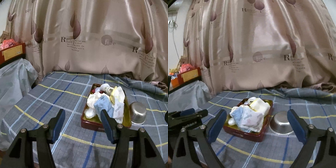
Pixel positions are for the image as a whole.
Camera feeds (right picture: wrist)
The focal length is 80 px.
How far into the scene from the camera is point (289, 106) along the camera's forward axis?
1.311 feet

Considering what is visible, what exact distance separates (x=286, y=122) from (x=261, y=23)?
2.123ft

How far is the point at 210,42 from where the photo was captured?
60.1 cm

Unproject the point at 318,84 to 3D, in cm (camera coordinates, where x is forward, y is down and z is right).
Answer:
(37.9, -0.4, 42.6)

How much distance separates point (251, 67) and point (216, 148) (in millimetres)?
546

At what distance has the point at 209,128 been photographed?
0.068m

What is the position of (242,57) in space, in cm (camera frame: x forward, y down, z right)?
(57.5, -19.8, -7.1)

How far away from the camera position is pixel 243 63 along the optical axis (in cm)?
58.3

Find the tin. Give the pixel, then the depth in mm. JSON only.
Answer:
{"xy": [244, 134], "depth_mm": 236}

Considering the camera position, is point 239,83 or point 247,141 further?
point 239,83

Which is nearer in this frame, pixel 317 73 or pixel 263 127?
pixel 263 127

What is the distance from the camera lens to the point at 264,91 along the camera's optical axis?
58.0 centimetres

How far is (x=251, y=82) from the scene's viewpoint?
60.6cm

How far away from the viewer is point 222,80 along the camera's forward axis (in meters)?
0.776

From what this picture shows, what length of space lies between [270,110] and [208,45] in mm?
798

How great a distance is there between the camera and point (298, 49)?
327mm

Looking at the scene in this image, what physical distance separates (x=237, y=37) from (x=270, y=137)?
65.8cm

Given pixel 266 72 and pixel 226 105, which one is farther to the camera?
pixel 266 72

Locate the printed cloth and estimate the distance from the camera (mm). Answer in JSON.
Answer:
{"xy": [252, 118], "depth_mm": 272}
